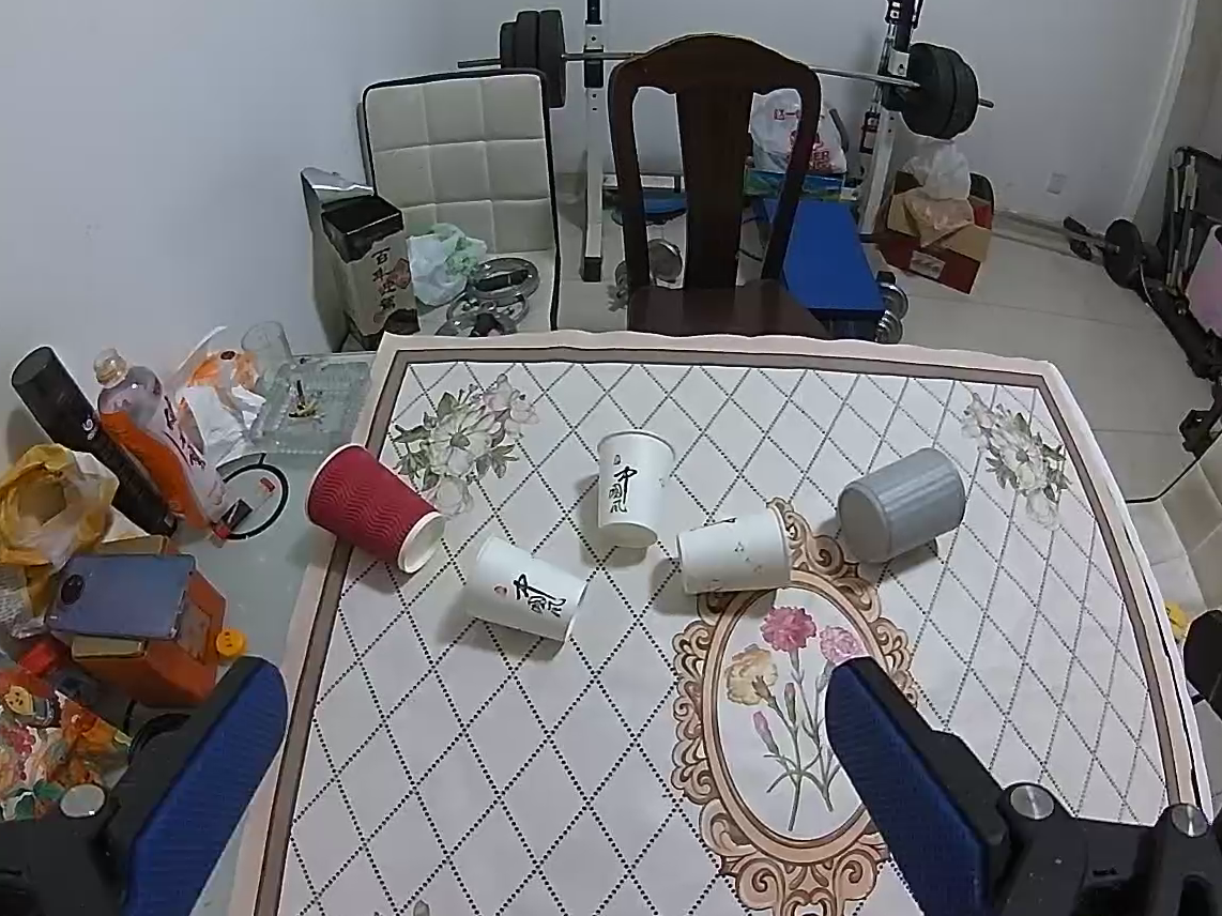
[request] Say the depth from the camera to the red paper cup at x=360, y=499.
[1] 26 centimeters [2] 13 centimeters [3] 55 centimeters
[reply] [3]
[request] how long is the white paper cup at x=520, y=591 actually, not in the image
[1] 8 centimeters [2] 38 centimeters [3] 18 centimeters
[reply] [1]
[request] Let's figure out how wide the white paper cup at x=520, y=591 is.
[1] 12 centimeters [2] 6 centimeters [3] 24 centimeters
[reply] [2]
